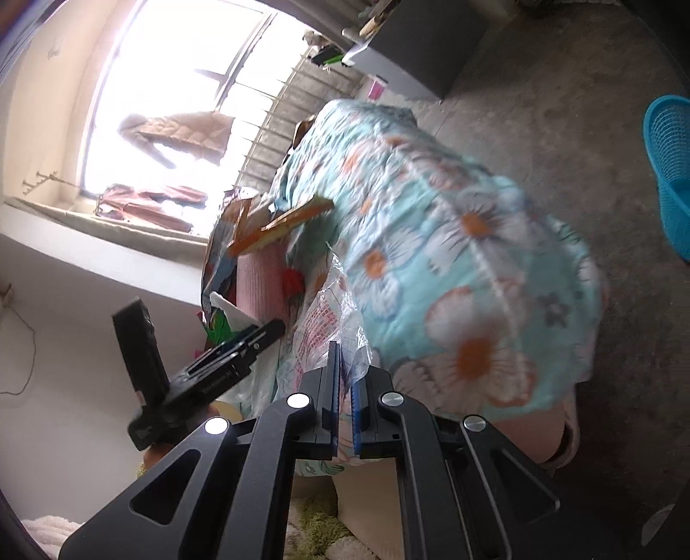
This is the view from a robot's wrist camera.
Q1. Can you tell how far the flowered quilt at pixel x=466, y=276 is from the camera? Answer in a sentence.
A1. Looking through the camera, the flowered quilt at pixel x=466, y=276 is about 11.1 cm away.

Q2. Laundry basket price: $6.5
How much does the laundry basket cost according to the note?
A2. The laundry basket costs $6.5.

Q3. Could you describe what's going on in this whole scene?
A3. The view is tilted and shows a room with a bright window, a bare grey floor and a large light-blue cover with a flower pattern. A black gripper reaches in from the bottom of the picture towards a piece of clear plastic, and another black device is at the left. Clothes hang by the window, and a blue plastic basket sits at the right edge.

Q4. From where this photo was taken, how far away is point x=208, y=133? Answer in a sentence.
A4. The range from the camera to point x=208, y=133 is 153.9 cm.

Q5. Point x=173, y=183 is it farther from camera than point x=345, y=368? Answer yes or no.
A5. Yes.

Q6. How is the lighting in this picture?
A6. The window is overexposed to bright white, while the floor and the gripper are much darker.

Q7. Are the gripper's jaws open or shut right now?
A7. The gripper looks closed or nearly closed, with its two jaw tips close together.

